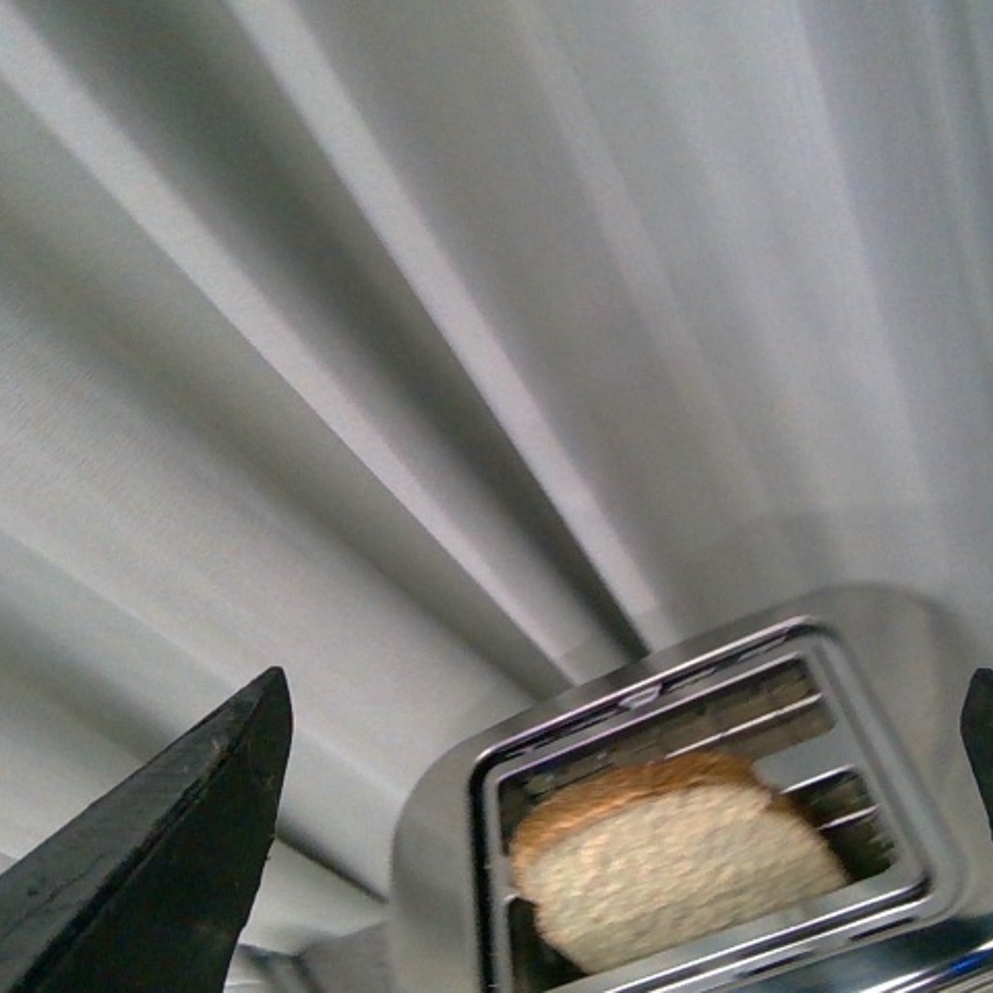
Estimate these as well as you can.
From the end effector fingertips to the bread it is 200 millimeters.
